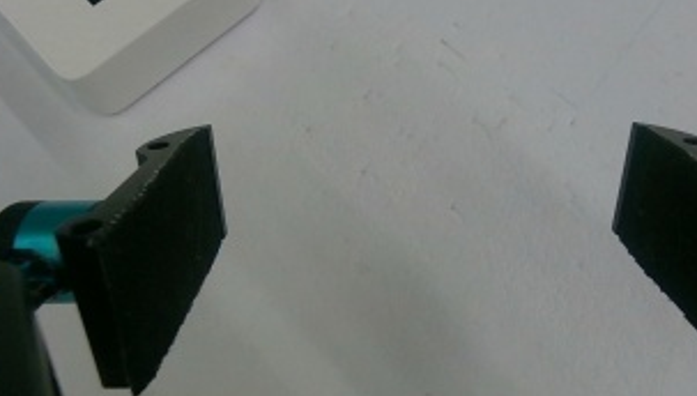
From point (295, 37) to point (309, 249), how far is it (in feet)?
0.306

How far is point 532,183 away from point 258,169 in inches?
4.28

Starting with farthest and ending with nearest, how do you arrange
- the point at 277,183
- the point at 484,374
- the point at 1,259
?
the point at 277,183
the point at 484,374
the point at 1,259

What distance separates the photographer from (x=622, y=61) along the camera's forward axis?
0.208 meters

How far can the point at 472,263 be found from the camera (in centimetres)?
18.7

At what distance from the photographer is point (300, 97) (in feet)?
0.685

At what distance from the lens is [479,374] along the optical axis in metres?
0.176

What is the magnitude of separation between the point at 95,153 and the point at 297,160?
0.081 meters

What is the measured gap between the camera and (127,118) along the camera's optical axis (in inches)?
8.21

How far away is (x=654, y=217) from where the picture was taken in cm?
9.2

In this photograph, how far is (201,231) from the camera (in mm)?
101

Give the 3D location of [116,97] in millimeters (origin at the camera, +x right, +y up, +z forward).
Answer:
(-91, 39, 200)

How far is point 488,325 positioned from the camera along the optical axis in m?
0.180

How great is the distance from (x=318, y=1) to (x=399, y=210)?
103mm

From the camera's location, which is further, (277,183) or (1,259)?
(277,183)

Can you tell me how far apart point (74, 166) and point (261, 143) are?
0.241ft

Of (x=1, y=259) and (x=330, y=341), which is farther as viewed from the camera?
(x=330, y=341)

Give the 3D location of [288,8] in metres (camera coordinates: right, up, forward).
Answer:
(-0.026, 0.085, 0.221)

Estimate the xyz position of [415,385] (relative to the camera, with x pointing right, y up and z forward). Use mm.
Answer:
(24, -65, 176)

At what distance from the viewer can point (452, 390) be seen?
0.573 feet

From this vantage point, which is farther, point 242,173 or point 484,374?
point 242,173

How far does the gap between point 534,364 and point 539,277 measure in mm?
31

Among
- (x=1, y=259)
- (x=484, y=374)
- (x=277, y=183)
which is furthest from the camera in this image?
(x=277, y=183)
